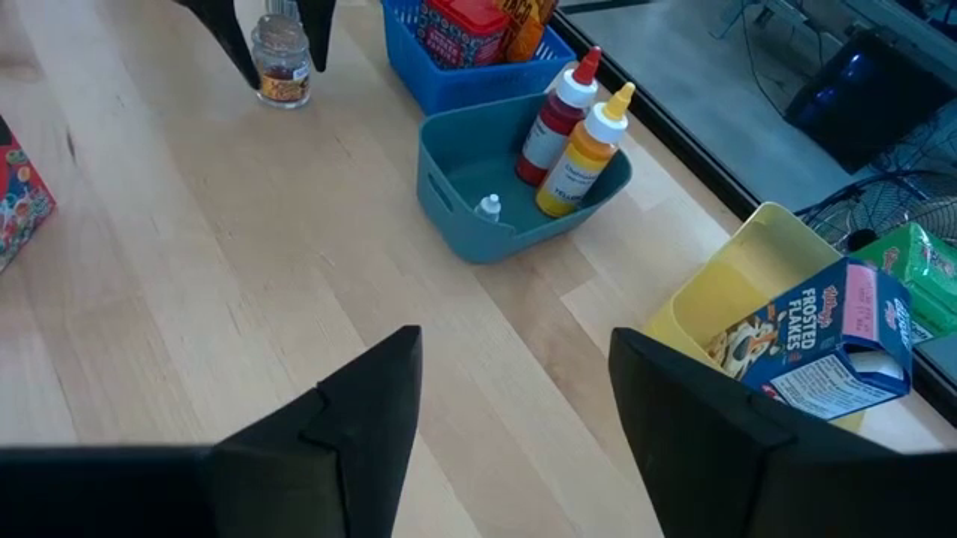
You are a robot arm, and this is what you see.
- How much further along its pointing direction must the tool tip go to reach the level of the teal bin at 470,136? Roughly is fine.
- 29 cm
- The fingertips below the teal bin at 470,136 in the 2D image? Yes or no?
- yes
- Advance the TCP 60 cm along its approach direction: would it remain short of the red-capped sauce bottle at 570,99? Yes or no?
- no
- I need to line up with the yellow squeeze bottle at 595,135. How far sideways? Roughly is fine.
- 7 cm to the right
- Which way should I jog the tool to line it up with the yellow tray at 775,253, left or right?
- right
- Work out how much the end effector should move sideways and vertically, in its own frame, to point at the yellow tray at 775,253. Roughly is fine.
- 24 cm to the right, 7 cm down
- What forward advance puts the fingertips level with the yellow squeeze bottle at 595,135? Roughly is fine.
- 25 cm
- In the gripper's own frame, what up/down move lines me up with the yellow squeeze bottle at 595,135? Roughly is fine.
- 2 cm up
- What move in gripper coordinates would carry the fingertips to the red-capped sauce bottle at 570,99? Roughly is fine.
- 6 cm to the right, 5 cm up, 27 cm forward
